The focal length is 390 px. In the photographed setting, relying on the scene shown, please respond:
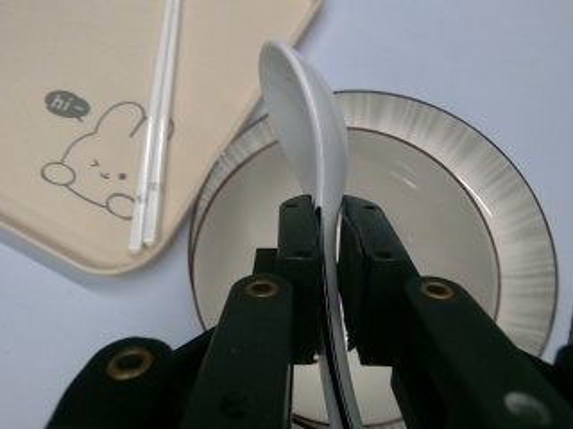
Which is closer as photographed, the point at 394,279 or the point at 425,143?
the point at 394,279

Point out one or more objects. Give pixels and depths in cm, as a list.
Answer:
- white spoon (303, 117): 13.0 cm
- bowl (471, 204): 15.5 cm

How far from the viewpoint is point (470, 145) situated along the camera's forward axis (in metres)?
0.220

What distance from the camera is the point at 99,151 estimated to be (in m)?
0.244

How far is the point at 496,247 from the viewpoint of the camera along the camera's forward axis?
0.694 ft

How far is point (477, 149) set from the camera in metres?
0.218

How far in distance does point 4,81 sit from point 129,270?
16.5 cm

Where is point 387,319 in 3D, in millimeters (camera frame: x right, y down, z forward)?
(20, 21, 78)

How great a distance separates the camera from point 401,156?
0.549ft

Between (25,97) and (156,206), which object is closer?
(156,206)

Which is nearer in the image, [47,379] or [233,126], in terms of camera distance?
[47,379]

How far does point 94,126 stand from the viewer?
250 millimetres

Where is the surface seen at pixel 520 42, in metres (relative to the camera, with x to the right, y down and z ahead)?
(0.174, -0.129, 0.285)

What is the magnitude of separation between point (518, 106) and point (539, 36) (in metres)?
0.071

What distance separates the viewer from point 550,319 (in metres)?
0.178

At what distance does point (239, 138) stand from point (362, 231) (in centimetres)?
13.9

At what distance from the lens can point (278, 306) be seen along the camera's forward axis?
0.221 feet

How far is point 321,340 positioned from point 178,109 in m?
0.212
